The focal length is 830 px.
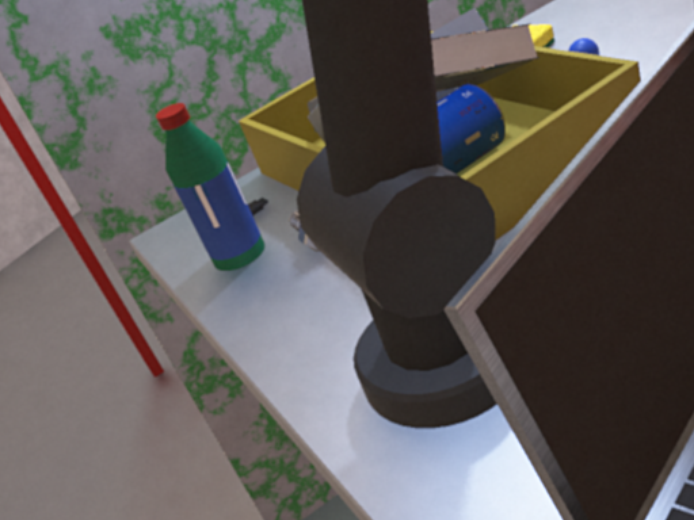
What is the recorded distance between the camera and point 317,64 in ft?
1.646

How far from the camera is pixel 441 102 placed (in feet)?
2.818

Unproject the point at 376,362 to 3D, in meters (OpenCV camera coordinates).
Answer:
(0.022, 0.077, 0.624)

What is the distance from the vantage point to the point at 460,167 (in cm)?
85.0

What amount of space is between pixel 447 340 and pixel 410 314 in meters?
0.058

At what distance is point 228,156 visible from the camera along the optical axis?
4.669 ft

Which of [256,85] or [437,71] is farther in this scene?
[256,85]

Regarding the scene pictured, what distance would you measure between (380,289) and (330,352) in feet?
0.654

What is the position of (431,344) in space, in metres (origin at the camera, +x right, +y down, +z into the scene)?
(0.060, 0.059, 0.585)

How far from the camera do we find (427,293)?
540mm

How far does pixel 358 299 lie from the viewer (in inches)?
29.83

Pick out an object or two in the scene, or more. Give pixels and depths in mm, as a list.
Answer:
- bottle (209,191): 822 mm

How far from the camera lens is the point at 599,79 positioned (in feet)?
2.749

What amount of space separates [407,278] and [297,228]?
0.352 m

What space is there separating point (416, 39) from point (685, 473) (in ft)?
0.983

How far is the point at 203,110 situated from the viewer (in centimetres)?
137.3
